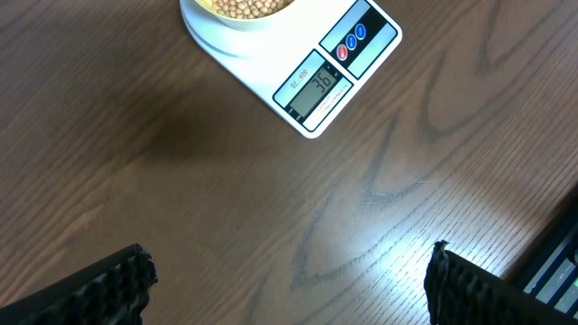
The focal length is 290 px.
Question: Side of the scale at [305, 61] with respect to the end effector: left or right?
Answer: right

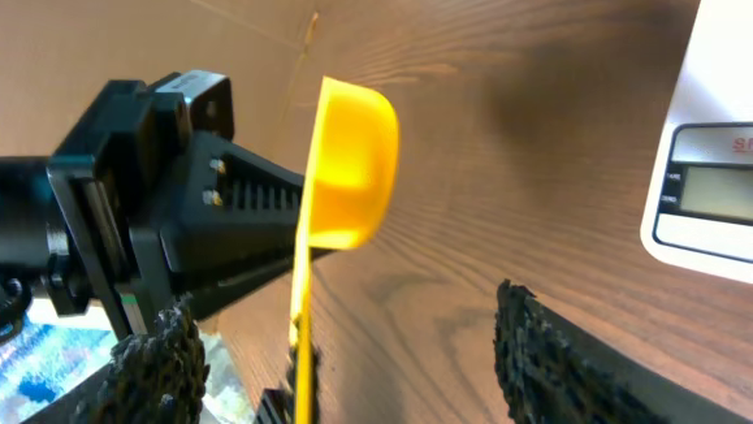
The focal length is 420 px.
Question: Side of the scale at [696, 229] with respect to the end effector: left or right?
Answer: right

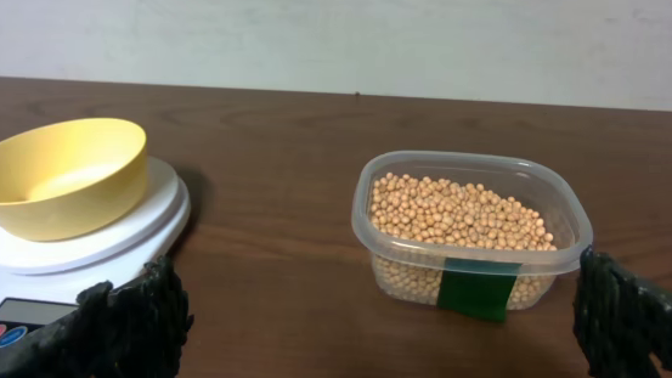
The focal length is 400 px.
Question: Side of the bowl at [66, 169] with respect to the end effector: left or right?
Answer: left

